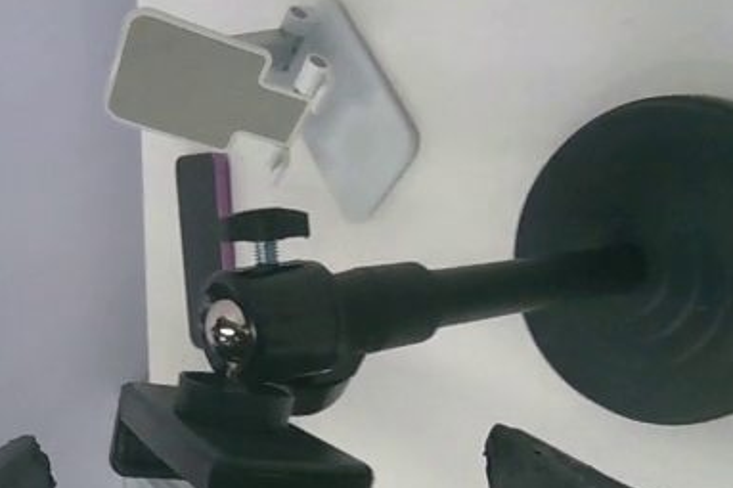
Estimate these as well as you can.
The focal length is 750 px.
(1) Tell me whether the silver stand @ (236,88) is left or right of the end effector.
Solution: left
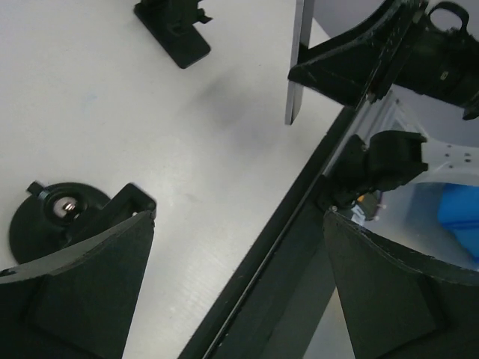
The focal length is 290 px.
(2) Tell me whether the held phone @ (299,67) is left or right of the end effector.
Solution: right
